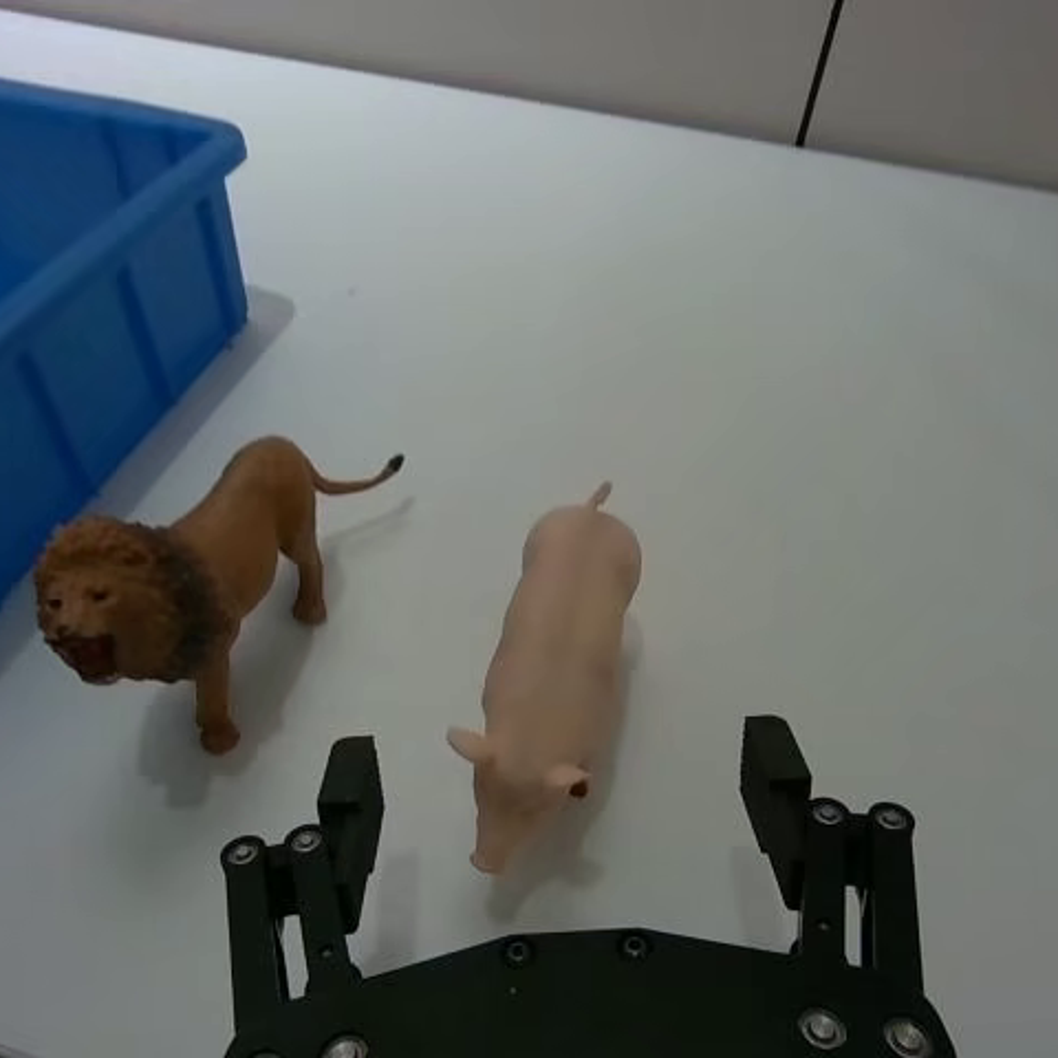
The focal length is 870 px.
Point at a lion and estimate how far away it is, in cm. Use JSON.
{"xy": [199, 574], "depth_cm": 18.6}
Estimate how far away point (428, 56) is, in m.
0.509
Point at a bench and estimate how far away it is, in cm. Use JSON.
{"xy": [937, 441], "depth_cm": 32.0}
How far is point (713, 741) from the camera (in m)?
0.232
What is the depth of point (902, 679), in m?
0.249
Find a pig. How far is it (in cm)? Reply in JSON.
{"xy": [560, 649], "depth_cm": 19.7}
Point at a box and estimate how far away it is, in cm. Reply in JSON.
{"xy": [80, 331], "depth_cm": 24.7}
